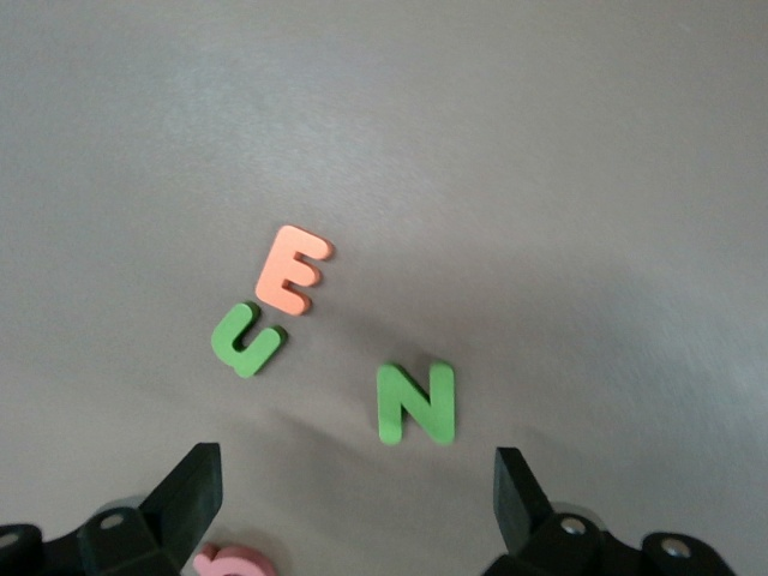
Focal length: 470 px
If the photo were read like a map with north at the top, which of the orange letter seen at (294, 243) or the small green letter seen at (401, 395) would be further south? Answer in JSON. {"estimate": "the small green letter"}
Going from the top of the image toward the bottom, which do you get to later: the orange letter seen at (294, 243) or the small green letter seen at (401, 395)? Answer in JSON. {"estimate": "the small green letter"}
